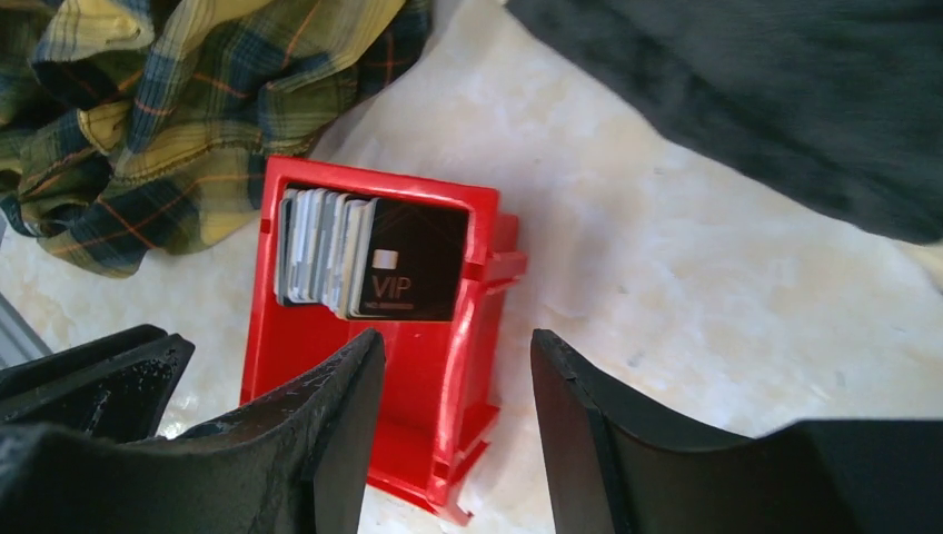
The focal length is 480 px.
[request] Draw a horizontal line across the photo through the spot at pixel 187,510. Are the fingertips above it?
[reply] Yes.
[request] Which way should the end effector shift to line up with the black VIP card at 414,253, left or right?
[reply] Left.
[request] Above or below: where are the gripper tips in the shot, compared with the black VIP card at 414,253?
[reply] Below.
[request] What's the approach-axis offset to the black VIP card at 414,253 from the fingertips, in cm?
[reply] 7.1 centimetres.
